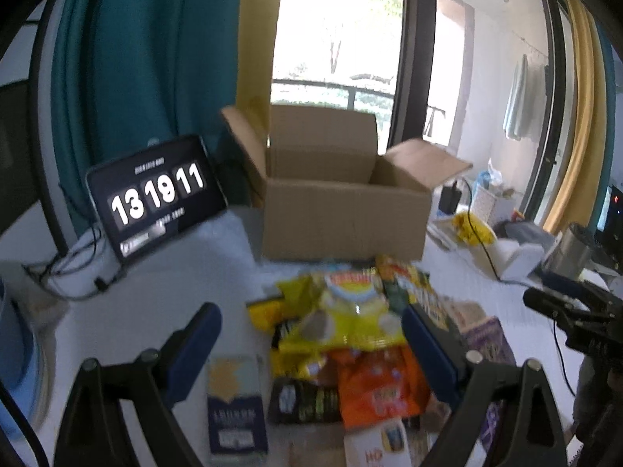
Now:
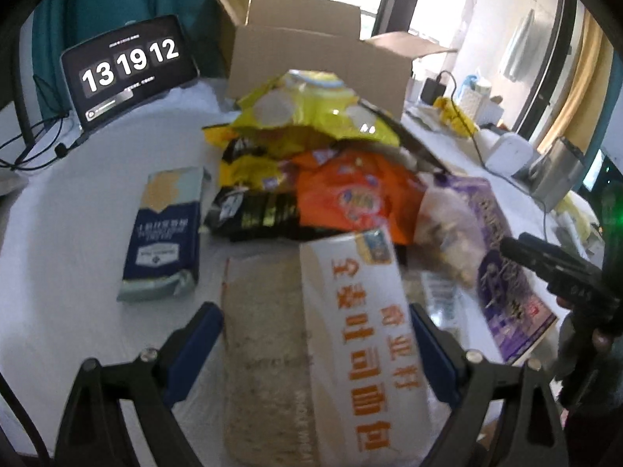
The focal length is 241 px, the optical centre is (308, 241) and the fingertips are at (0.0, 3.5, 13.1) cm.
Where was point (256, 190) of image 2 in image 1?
[303, 378]
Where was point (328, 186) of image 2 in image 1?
[364, 390]
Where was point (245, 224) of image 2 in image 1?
[302, 417]
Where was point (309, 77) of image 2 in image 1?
[346, 291]
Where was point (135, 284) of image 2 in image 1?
[223, 457]
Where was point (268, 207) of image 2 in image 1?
[317, 399]
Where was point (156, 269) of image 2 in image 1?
[238, 450]
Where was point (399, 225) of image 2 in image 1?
[415, 399]
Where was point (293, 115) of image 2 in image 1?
[336, 334]
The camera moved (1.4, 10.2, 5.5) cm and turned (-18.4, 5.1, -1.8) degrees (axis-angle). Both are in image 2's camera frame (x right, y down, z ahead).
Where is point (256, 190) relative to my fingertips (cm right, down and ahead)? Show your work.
Same point in image 1: (303, 378)
Lens distortion: too large to triangulate
Depth by eye ≈ 17.5 cm
Right of the camera ≈ -3.9 cm
Down from the camera ≈ -3.8 cm
Offset = (right, down, depth) - fingertips = (-3.9, -3.8, 17.5) - (0.0, 3.5, 13.1) = (-3.9, -7.3, 4.4) cm
If I closed now, would that point be between the fingertips? no
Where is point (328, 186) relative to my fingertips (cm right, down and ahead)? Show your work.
Same point in image 1: (364, 390)
Lens distortion: too large to triangulate
Depth by eye ≈ 15.4 cm
Right of the camera = (x - centre x) · depth / focal length = (328 - 308) · 15.4 / 241 = 1.3 cm
Down from the camera = (y - centre y) · depth / focal length = (186 - 241) · 15.4 / 241 = -3.5 cm
Offset = (right, down, depth) - fingertips = (1.3, -3.5, 15.4) - (0.0, 3.5, 13.1) = (1.3, -7.0, 2.3) cm
If I closed now, would that point be between the fingertips? no
